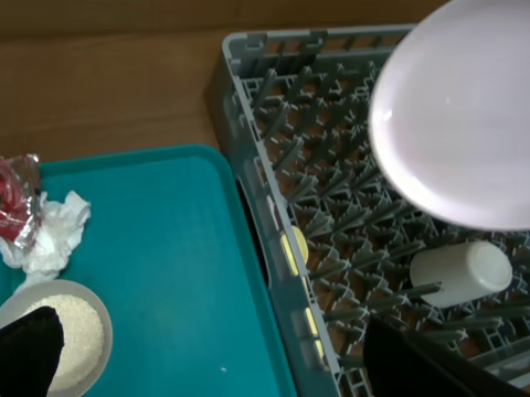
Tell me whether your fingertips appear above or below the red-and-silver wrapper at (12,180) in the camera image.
below
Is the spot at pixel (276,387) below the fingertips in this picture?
yes
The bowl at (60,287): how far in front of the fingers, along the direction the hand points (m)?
0.229 m
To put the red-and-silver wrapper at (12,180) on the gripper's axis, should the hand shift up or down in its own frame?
down
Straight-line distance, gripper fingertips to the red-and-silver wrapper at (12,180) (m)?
0.378 m
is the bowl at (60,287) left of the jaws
yes
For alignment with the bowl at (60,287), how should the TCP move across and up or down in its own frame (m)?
0.164 m to the left, then 0.179 m down
